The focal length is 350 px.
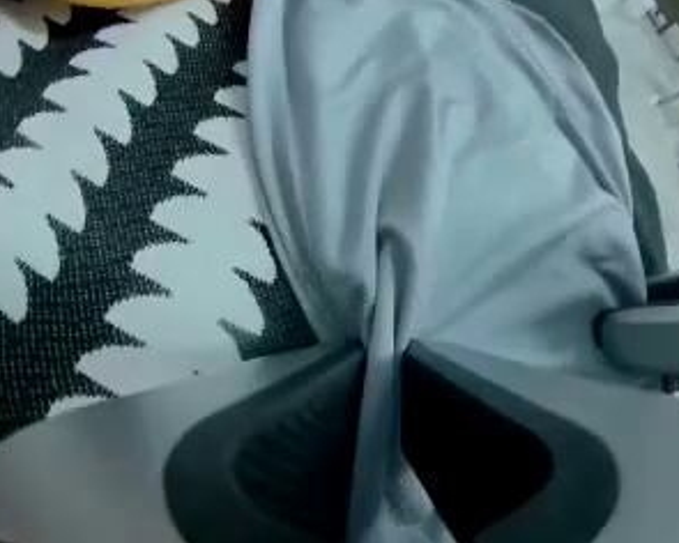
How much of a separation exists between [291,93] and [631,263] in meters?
0.189

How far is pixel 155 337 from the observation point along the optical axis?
104 millimetres

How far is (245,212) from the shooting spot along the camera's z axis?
124 millimetres

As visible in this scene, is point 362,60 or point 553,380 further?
point 362,60

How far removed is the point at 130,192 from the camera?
108mm

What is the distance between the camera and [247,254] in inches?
4.88

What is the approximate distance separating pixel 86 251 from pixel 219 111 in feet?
0.225

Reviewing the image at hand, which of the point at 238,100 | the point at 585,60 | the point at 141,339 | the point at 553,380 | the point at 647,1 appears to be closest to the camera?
the point at 553,380

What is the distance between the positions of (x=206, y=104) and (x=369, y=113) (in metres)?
0.065

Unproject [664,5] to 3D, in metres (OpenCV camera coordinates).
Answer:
(2.746, -2.035, 1.602)

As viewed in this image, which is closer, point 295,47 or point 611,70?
point 295,47

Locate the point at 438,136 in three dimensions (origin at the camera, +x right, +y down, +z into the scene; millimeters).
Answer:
(40, -53, 129)

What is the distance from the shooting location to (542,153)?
0.150 m

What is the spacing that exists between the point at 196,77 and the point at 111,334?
3.88 inches

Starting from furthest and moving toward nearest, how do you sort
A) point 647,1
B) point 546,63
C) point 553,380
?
point 647,1
point 546,63
point 553,380

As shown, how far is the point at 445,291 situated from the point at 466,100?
8.8cm

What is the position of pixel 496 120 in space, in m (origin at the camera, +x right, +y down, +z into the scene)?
(0.075, -0.070, 0.145)

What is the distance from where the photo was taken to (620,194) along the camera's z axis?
0.544 feet

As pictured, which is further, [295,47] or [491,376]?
[295,47]

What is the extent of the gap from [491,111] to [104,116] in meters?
0.167

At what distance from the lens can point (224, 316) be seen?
11.1 cm

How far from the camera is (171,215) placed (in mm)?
111

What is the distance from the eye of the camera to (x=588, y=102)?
6.86 inches
